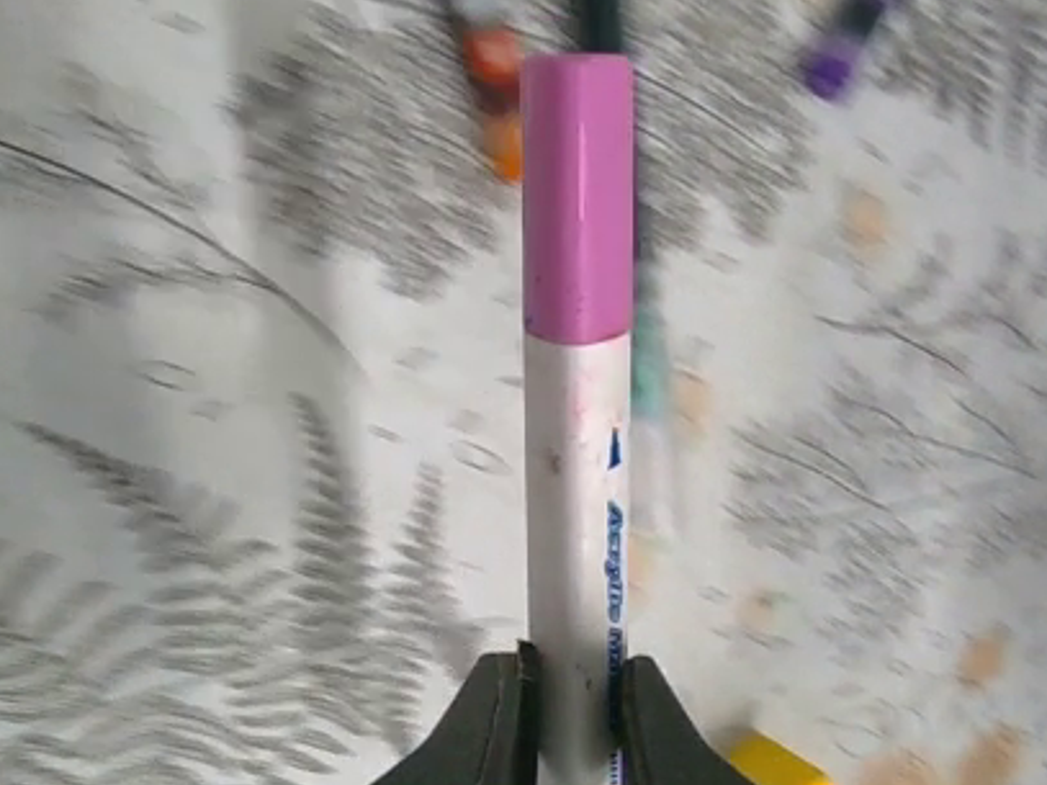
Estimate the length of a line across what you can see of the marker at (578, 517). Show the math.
True size ≈ 1.1 cm
Endpoints: (528, 517), (626, 517)
Size in the image = 626 - 528 = 98 px
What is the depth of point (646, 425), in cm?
23.1
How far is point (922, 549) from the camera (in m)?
0.29
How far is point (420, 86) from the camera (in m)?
0.19
